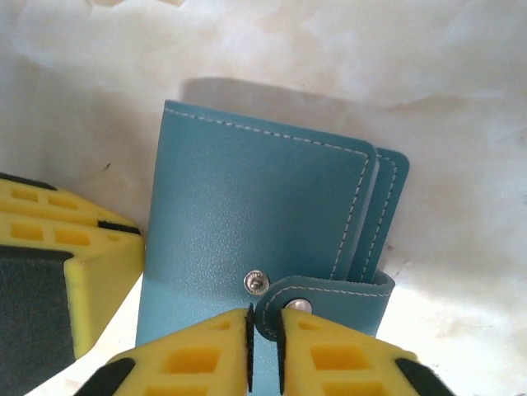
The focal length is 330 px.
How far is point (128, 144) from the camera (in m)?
0.126
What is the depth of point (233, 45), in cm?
10.9
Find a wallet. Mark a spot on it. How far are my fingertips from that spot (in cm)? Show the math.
Where the fingertips would meet: pixel (265, 324), depth ≈ 9.3 cm
Wallet: pixel (272, 214), depth ≈ 9.9 cm
Ahead = object depth − fingertip depth = 9.9 − 9.3 = 0.6 cm
Right of the fingertips ≈ 0.2 cm
Down from the fingertips ≈ -3.2 cm
Straight-line distance = √(ahead² + right² + down²) = √(0.6² + 0.2² + (-3.2)²) = 3.3 cm
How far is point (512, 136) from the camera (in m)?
0.098
